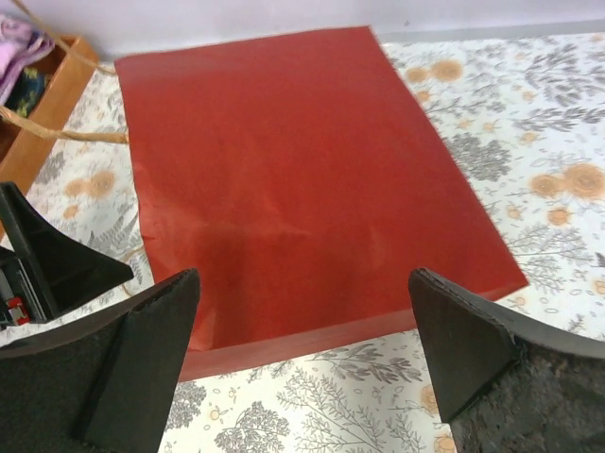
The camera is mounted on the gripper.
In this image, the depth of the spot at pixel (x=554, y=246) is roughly 15 inches.
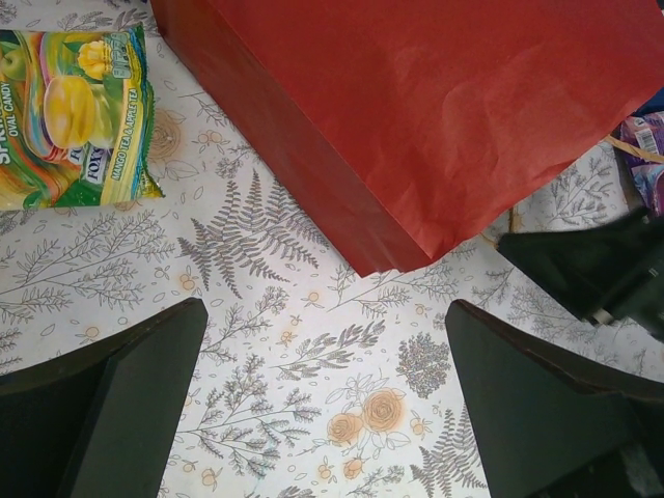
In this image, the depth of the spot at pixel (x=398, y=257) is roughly 11 inches.
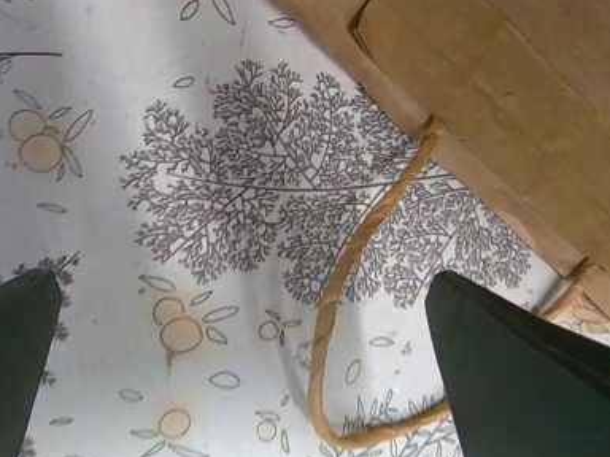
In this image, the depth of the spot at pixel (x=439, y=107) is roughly 7 inches.
